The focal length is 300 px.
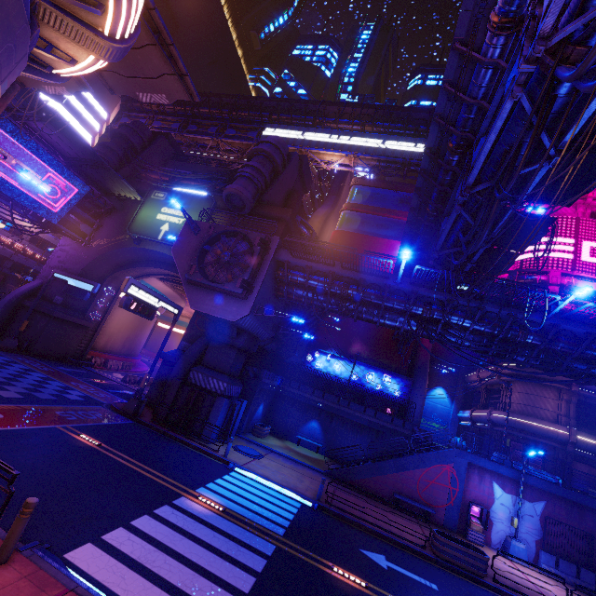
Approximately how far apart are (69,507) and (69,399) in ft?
38.2

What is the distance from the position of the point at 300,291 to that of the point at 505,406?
894 inches

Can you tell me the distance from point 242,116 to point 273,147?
108 ft

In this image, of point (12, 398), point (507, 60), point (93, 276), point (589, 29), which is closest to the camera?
point (589, 29)

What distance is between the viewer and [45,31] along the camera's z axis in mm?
4641

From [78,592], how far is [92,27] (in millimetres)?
9677

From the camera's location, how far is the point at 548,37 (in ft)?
24.7

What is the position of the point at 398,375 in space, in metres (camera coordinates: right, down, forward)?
(11.38, 8.84, 33.88)

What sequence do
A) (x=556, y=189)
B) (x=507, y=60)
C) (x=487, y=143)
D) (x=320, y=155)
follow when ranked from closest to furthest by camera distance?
(x=487, y=143)
(x=507, y=60)
(x=556, y=189)
(x=320, y=155)

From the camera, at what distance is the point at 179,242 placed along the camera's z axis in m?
20.9

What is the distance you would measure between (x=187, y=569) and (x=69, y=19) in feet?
36.9

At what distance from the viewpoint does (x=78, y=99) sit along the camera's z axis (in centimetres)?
4581

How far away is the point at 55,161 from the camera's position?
2348 centimetres

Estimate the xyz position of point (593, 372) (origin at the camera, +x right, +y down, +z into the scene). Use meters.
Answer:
(14.62, 3.71, 14.73)

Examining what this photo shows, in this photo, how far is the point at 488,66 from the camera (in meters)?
10.8

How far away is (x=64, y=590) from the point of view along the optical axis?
5.51 meters

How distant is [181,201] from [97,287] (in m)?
10.5

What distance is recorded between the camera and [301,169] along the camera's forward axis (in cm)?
3144

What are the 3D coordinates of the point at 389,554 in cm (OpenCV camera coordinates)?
(382, 1068, 1241)

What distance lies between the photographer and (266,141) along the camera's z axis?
2677cm

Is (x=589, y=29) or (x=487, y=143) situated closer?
(x=589, y=29)

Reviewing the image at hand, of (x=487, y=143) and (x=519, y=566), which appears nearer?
(x=487, y=143)
